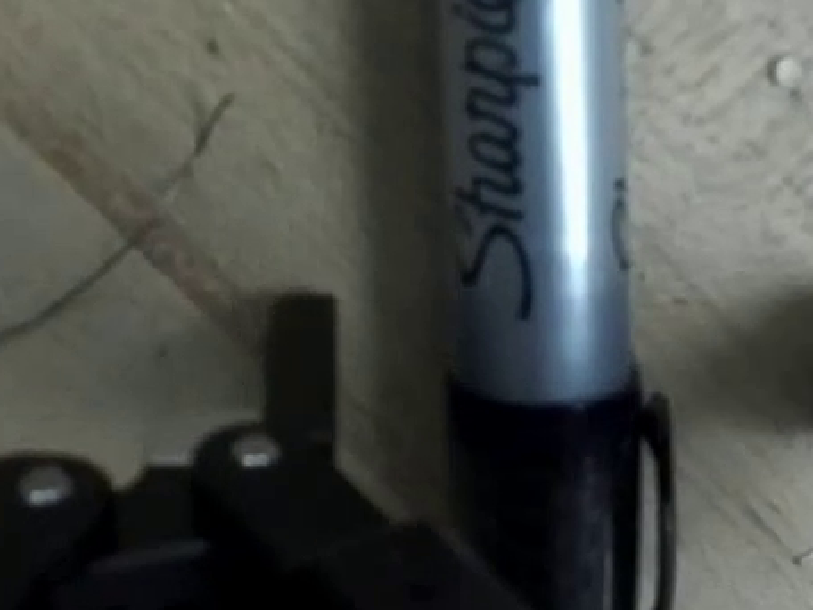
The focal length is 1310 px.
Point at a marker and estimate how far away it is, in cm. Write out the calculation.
Location: (555, 418)
Edges: (446, 116), (624, 110)
Apparent size = sqrt((624 - 446)**2 + (116 - 110)**2) = 178 px
Real size ~ 1.9 cm
Depth = focal length * real size / apparent size = 1310 * 1.9 / 178 = 14.0 cm
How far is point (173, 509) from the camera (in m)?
0.120
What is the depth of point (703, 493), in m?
0.174
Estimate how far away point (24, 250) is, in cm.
16.3
